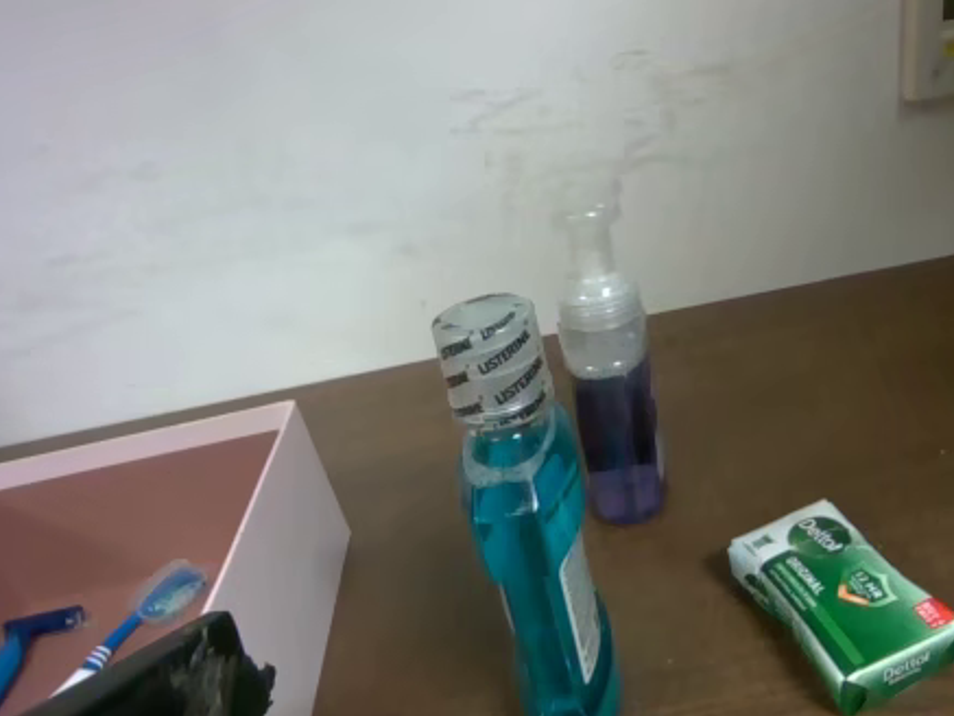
the mouthwash bottle @ (525, 492)/the blue toothbrush @ (175, 588) closer to jaws ... mouthwash bottle
